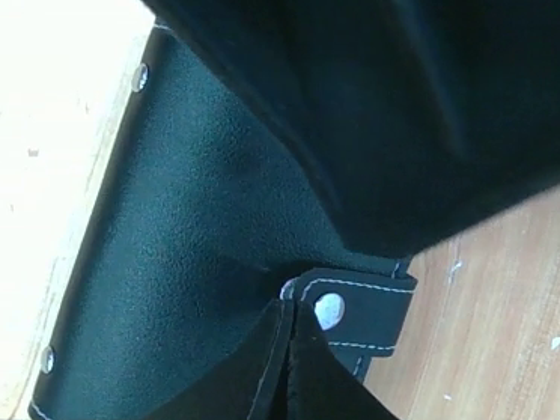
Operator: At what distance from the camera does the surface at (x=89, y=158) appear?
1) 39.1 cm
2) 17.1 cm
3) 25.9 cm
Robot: 2
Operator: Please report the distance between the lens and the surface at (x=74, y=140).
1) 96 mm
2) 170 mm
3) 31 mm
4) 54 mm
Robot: 2
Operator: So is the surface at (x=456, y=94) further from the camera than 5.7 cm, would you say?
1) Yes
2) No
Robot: 1
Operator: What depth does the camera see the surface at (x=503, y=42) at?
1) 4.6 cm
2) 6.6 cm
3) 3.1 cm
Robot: 2
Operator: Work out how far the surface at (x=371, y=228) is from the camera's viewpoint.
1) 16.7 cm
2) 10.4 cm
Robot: 2
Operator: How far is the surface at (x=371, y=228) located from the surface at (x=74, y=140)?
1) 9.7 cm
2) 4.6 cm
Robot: 1
